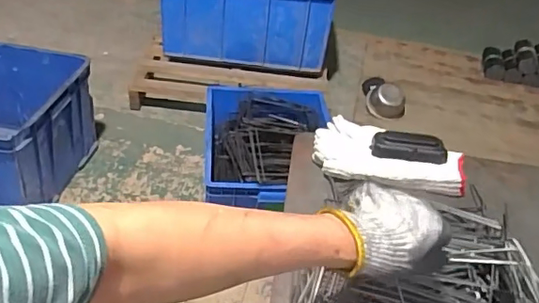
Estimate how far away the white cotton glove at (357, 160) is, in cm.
76.7
